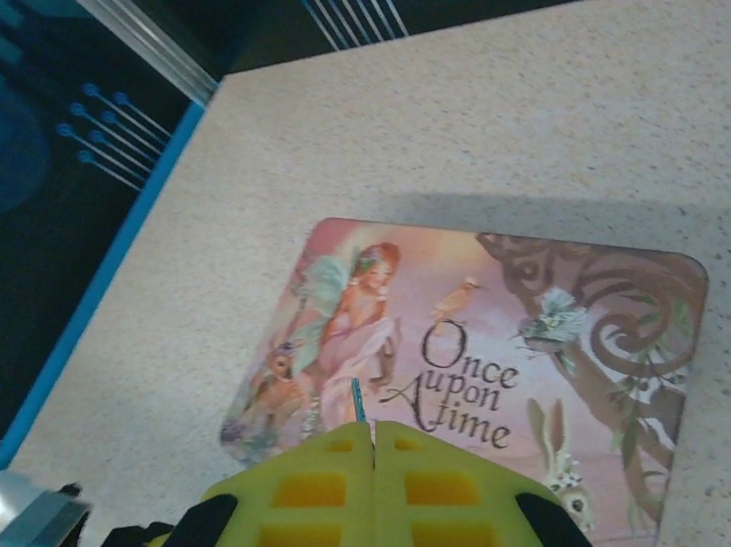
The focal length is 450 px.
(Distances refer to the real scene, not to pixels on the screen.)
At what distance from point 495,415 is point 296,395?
0.411ft

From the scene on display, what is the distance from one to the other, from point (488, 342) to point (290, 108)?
1.560 ft

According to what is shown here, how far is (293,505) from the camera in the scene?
0.07m

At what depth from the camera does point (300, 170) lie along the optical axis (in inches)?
20.81

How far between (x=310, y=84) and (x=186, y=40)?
0.27 metres

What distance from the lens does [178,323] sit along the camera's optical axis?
0.53 metres

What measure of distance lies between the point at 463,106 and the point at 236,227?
0.29m

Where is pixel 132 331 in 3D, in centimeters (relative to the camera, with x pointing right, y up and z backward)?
(-29.9, -7.5, -57.5)

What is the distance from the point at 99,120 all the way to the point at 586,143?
2.313 ft

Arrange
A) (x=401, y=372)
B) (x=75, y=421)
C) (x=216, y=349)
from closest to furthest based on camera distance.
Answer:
(x=401, y=372)
(x=216, y=349)
(x=75, y=421)

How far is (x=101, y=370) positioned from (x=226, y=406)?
0.25 meters

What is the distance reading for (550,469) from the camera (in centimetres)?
19.3

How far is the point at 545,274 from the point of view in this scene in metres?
0.23

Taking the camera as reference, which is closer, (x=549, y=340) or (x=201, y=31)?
(x=549, y=340)

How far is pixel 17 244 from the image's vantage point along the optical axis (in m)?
0.65

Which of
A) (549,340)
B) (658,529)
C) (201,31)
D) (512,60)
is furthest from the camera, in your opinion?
(201,31)

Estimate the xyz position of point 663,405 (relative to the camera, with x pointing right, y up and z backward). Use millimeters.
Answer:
(122, -54, -181)

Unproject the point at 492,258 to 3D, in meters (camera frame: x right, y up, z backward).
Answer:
(0.071, 0.008, -0.251)

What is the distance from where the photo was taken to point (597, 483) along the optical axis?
182 mm

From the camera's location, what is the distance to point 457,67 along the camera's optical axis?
462 millimetres

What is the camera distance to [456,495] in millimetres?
73

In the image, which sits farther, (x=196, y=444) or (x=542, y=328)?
(x=196, y=444)

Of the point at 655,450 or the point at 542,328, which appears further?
the point at 542,328
